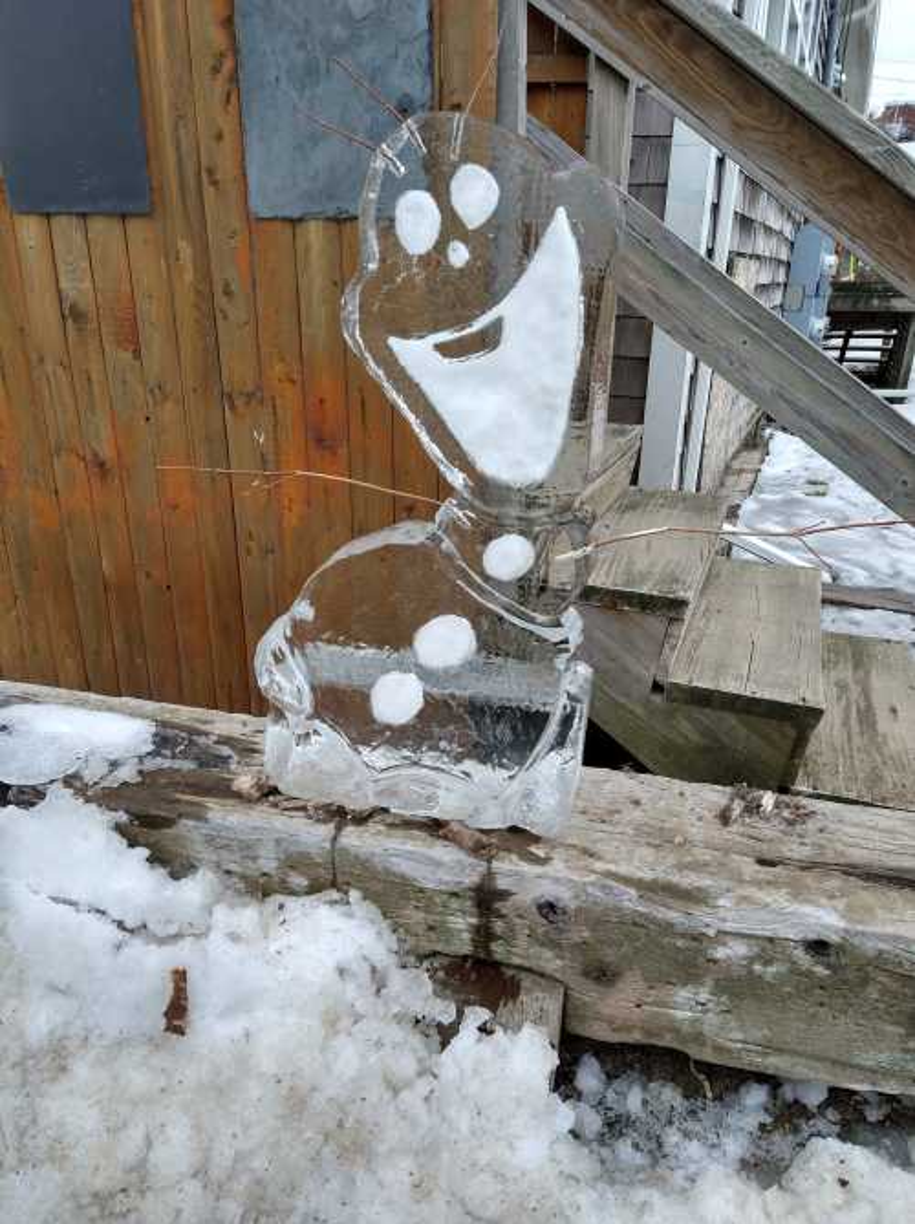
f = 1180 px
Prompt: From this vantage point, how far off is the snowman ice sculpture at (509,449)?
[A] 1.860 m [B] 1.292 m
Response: B

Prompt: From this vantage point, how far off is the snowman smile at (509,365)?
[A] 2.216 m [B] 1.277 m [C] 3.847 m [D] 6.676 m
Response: B

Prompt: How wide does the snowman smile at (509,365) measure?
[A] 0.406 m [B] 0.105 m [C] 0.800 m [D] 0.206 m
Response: D

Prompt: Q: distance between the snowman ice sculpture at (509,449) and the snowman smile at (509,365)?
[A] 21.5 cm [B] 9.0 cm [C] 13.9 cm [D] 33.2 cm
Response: B

